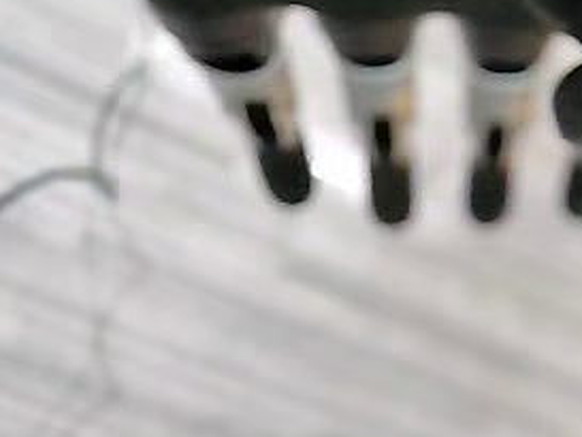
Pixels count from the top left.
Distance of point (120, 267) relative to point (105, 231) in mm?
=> 40 mm
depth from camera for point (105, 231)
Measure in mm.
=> 674 mm
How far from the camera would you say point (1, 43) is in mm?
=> 737 mm
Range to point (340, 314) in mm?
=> 675 mm
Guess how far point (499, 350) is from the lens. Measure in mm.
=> 688 mm
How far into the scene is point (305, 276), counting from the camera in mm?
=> 689 mm
